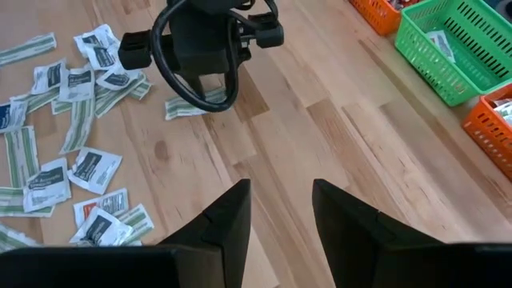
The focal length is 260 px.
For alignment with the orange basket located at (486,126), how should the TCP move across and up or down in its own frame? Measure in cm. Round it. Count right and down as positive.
+26, +3
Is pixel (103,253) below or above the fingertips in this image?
below
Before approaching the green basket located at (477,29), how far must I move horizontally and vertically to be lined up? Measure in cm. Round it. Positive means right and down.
+29, -8
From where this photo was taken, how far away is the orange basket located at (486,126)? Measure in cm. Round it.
31
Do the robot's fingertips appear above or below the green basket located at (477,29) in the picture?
below
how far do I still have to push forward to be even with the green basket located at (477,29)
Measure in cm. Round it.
30
